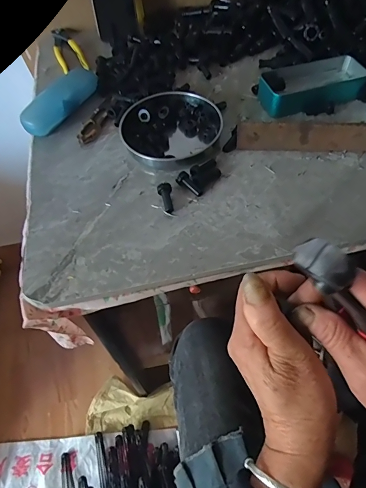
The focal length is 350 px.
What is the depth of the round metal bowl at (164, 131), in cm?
49.0
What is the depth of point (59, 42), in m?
0.64
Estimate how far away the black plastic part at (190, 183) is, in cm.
43.7
